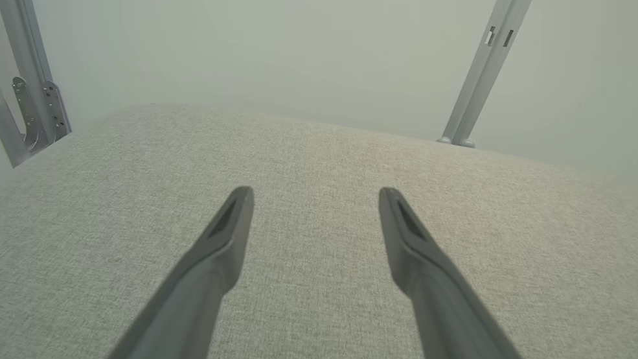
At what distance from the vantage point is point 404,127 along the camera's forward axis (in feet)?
2.501

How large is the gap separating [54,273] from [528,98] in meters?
0.852

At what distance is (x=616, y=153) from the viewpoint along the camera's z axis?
788 millimetres

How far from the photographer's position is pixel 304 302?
19.3 centimetres

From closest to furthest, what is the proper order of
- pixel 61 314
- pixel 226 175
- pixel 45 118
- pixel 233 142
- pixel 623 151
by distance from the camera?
pixel 61 314, pixel 226 175, pixel 233 142, pixel 45 118, pixel 623 151

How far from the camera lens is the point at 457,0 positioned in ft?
1.919

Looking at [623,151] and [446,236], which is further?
[623,151]

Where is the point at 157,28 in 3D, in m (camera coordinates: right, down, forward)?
(-0.315, -0.295, 0.602)

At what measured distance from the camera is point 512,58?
2.151 ft

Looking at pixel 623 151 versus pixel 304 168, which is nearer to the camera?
pixel 304 168

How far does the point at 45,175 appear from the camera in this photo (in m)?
0.255

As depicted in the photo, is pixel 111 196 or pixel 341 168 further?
pixel 341 168

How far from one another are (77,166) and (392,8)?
0.569 metres

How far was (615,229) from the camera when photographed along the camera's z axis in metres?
0.309

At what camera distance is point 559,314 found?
214 mm

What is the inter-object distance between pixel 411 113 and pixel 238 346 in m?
0.673

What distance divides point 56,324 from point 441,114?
2.477 feet

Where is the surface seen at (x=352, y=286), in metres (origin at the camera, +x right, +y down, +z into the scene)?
(0.022, 0.070, 0.208)

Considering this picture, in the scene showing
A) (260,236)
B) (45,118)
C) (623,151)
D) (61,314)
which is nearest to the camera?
(61,314)

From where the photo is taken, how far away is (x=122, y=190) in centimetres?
25.0

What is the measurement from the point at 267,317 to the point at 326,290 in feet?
0.134

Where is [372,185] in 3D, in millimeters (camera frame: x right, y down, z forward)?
(52, 6, 305)

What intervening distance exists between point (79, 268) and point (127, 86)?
0.611 metres
